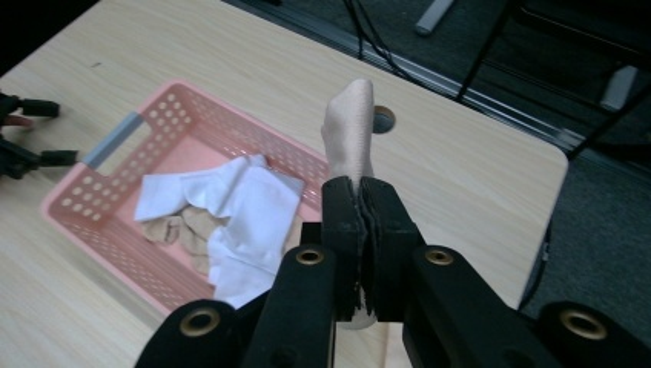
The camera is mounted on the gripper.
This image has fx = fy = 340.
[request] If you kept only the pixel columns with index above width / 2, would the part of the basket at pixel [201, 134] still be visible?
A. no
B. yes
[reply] A
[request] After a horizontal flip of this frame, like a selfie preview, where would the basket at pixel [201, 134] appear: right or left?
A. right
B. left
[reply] A
